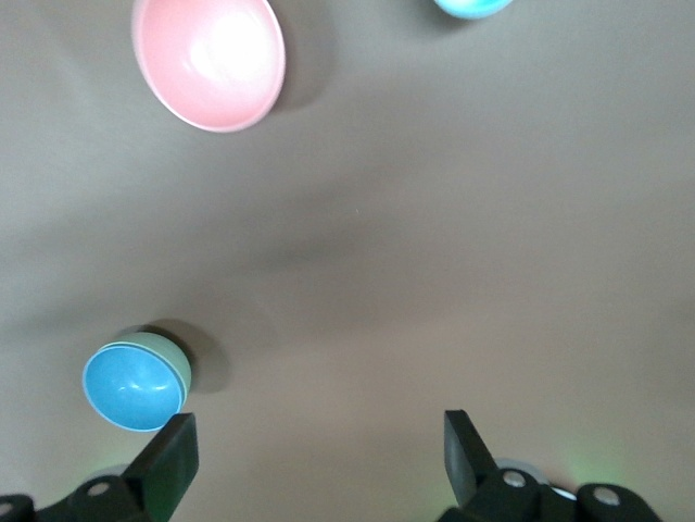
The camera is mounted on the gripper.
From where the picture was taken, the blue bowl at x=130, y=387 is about 59.6 cm away.
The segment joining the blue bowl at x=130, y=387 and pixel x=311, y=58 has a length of 50.4 cm.
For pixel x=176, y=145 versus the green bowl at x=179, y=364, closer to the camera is pixel x=176, y=145.
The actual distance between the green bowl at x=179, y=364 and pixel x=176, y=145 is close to 28.5 cm.
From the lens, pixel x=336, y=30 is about 38.7 cm away.
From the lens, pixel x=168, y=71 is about 39.0 cm away.
